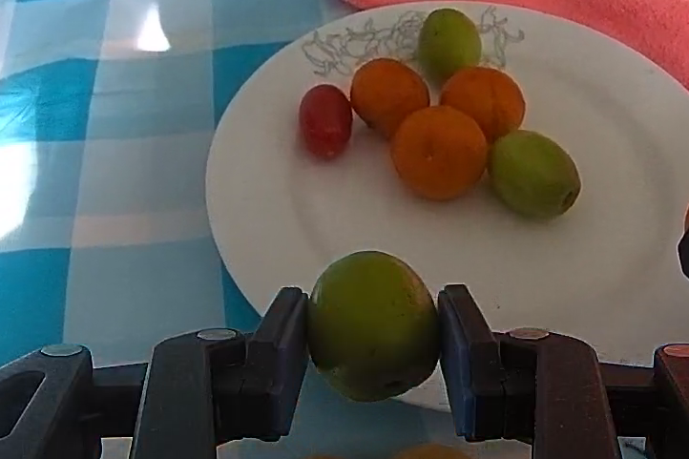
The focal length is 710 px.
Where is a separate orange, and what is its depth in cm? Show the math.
Pixel: (438, 151)
Edge pixels: (405, 119), (473, 186)
Apparent size = √((473 − 405)² + (186 − 119)²) = 95 px
True size ≈ 3.4 cm
Distance from the camera = focal length × true size ÷ apparent size = 710 × 3.4 ÷ 95 = 25.4 cm
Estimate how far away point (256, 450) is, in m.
0.196
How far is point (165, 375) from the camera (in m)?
0.090
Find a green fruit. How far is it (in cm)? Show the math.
Pixel: (533, 173)
Edge pixels: (498, 140), (567, 209)
Apparent size = √((567 − 498)² + (209 − 140)²) = 98 px
True size ≈ 3.5 cm
Distance from the camera = focal length × true size ÷ apparent size = 710 × 3.5 ÷ 98 = 25.4 cm
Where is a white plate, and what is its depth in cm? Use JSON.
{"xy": [597, 276], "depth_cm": 23.7}
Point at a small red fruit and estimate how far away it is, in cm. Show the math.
Pixel: (322, 113)
Edge pixels: (325, 84), (325, 159)
Apparent size = 159 − 84 = 75 px
True size ≈ 2.9 cm
Distance from the camera = focal length × true size ÷ apparent size = 710 × 2.9 ÷ 75 = 27.5 cm
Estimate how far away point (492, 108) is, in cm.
26.6
